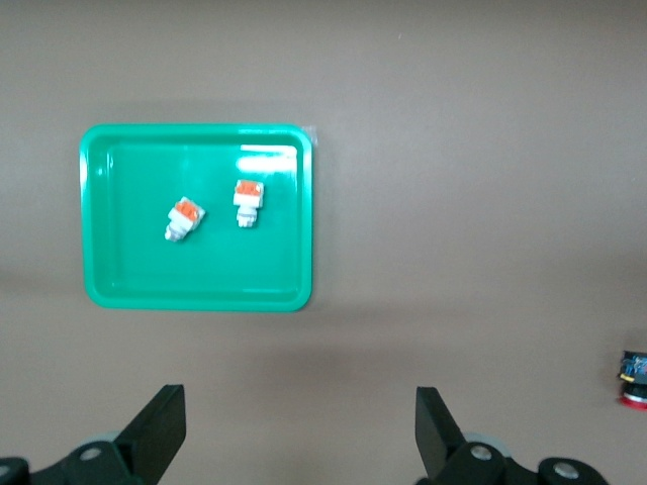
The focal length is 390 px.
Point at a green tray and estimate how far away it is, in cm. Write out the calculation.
Pixel: (137, 167)
Edge pixels: (82, 217), (311, 217)
Size in the image = 311 - 82 = 229 px
Real size ~ 33.0 cm
Depth = focal length * real size / size in the image = 390 * 33.0 / 229 = 56.2 cm
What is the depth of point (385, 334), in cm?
58.4
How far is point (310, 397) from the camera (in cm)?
59.7
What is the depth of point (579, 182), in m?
0.553
